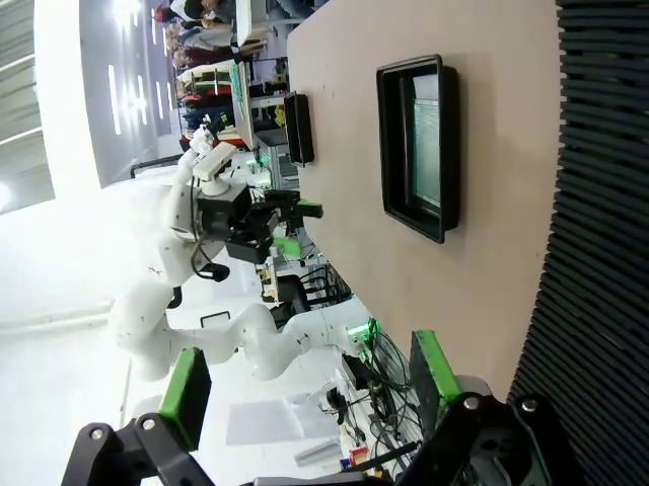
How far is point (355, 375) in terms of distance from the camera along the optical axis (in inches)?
48.23

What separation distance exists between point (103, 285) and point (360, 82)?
4.51 metres

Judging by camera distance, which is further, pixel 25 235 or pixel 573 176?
pixel 25 235

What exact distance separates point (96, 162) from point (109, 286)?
5.014 ft

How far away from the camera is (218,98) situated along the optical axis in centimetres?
355.5

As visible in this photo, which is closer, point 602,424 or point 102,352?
point 602,424

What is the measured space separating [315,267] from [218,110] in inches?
78.78

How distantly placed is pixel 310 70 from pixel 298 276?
2.71m

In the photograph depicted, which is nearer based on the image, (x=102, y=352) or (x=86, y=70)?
(x=86, y=70)

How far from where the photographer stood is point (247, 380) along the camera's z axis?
135.64 inches

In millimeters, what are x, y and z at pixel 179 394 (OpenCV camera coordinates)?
(-47, 46, 105)

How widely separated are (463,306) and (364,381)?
0.86 m

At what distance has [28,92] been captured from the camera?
2876mm

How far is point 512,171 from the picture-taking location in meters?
0.28

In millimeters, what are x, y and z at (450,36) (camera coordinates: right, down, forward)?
(125, -214, 309)

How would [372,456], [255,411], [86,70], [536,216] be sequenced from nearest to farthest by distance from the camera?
[536,216] < [372,456] < [255,411] < [86,70]

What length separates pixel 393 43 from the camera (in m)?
0.41

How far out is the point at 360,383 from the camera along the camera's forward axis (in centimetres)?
119.9

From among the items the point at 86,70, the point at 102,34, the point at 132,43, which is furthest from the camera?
the point at 132,43

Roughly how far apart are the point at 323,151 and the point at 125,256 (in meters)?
4.01

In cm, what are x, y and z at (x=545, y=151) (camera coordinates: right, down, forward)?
(16.9, -7.7, 24.1)

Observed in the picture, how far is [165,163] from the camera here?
4.19 meters

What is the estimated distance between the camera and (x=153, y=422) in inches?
3.49
